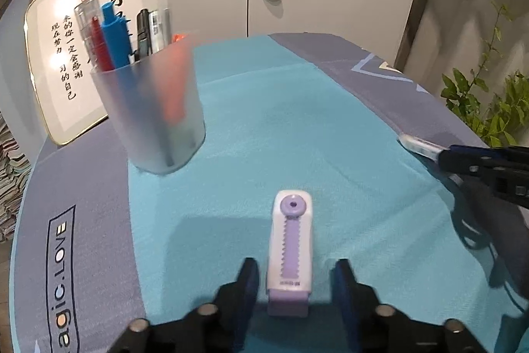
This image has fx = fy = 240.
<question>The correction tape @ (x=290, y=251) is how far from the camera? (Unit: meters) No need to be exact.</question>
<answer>0.12</answer>
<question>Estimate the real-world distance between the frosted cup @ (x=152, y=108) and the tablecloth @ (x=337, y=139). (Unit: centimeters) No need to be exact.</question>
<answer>15</answer>
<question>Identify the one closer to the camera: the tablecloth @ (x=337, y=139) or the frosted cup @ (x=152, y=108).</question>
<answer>frosted cup</answer>
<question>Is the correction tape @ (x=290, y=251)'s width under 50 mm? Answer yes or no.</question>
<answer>Yes.</answer>
